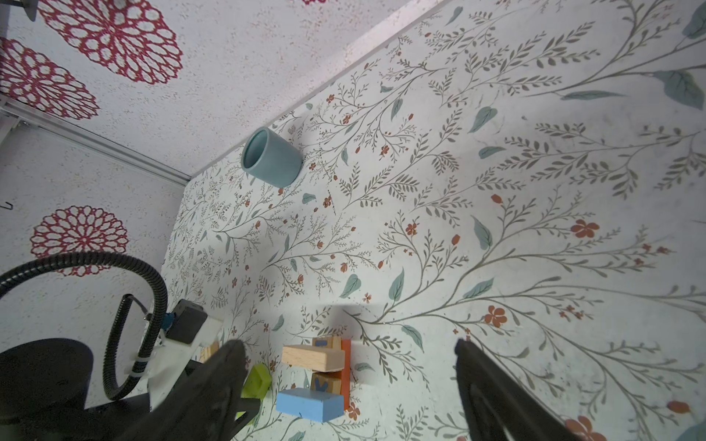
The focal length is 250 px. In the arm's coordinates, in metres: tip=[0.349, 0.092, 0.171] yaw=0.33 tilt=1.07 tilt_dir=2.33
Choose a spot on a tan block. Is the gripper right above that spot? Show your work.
Tan block: at (310, 358)
Spot straight below the gripper: (462, 348)
Offset right in the image ~ -0.119 m
Offset up in the image ~ -0.007 m
Image right, in the arm's axes = (cos(yaw), sin(yaw)) = (cos(0.33), sin(0.33)) = (0.946, 0.324)
Image up, in the arm's axes = (-sin(yaw), cos(yaw)) = (-0.324, 0.946)
Move = offset right * image right + offset up * image up = -0.119 * (0.946, 0.324) + (-0.007) * (-0.324, 0.946) = (-0.110, -0.045) m
Goal = tip + move = (0.349, 0.092) + (-0.110, -0.045) = (0.239, 0.047) m
Length of the move = sqrt((-0.110)**2 + (-0.045)**2) = 0.119 m
Lined up (within 0.02 m)? 0.119 >= 0.02, so no
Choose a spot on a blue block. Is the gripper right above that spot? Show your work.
Blue block: at (309, 404)
Spot straight below the gripper: (462, 348)
Offset right in the image ~ -0.119 m
Offset up in the image ~ -0.039 m
Image right, in the arm's axes = (cos(yaw), sin(yaw)) = (cos(0.33), sin(0.33)) = (0.946, 0.324)
Image up, in the arm's axes = (-sin(yaw), cos(yaw)) = (-0.324, 0.946)
Move = offset right * image right + offset up * image up = -0.119 * (0.946, 0.324) + (-0.039) * (-0.324, 0.946) = (-0.100, -0.075) m
Goal = tip + move = (0.349, 0.092) + (-0.100, -0.075) = (0.249, 0.017) m
Length of the move = sqrt((-0.100)**2 + (-0.075)**2) = 0.125 m
Lined up (within 0.02 m)? 0.125 >= 0.02, so no
